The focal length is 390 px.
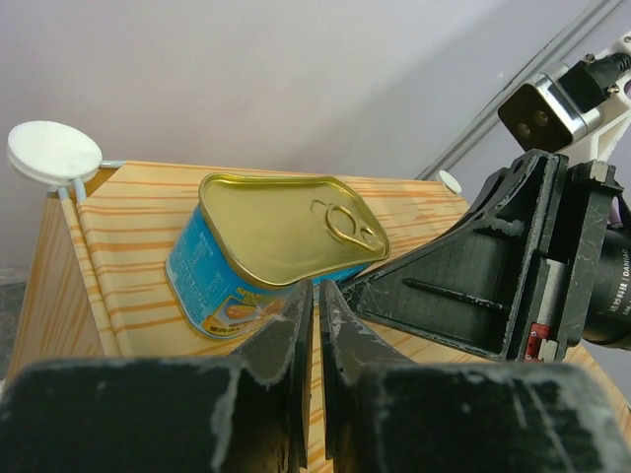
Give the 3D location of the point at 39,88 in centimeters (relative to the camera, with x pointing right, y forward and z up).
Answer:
(-21.3, 28.7, 11.1)

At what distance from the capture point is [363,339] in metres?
0.088

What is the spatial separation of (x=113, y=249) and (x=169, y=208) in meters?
0.039

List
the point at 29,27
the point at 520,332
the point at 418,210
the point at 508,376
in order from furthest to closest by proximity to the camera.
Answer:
the point at 418,210 → the point at 29,27 → the point at 520,332 → the point at 508,376

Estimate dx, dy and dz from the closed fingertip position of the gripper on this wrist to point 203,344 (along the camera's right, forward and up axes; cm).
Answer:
(-4.7, 1.0, -2.6)

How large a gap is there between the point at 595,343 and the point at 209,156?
15.08 inches

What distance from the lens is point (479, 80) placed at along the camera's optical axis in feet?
2.009

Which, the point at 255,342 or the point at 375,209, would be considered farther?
the point at 375,209

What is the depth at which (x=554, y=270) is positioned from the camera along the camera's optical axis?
0.164 meters

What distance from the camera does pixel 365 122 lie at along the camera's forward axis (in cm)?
53.6

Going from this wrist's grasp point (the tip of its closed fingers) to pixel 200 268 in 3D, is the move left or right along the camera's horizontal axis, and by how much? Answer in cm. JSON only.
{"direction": "left", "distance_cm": 4.4}

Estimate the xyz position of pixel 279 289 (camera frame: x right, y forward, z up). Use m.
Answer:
(-0.016, 0.142, -0.020)

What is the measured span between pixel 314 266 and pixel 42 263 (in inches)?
5.96

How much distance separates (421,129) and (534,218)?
509 mm

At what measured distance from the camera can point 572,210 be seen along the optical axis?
16.9 cm

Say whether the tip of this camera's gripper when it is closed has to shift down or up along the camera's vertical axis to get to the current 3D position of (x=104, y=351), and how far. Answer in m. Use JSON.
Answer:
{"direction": "down", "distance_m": 0.023}

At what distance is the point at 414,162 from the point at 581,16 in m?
0.344

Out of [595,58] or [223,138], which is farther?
[223,138]

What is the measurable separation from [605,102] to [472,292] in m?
0.119

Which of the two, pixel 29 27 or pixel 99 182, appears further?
pixel 29 27

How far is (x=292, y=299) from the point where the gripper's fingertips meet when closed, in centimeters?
3.1

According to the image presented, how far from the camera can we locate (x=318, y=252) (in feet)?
0.545

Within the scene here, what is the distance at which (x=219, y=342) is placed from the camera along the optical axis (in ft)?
0.539

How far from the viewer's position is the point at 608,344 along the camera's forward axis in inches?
7.32

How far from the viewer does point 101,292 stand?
0.150 meters

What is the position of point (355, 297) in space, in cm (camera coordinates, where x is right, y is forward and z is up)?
(1.5, 17.4, -2.8)

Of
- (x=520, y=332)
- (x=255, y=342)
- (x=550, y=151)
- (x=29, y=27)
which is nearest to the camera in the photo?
(x=255, y=342)
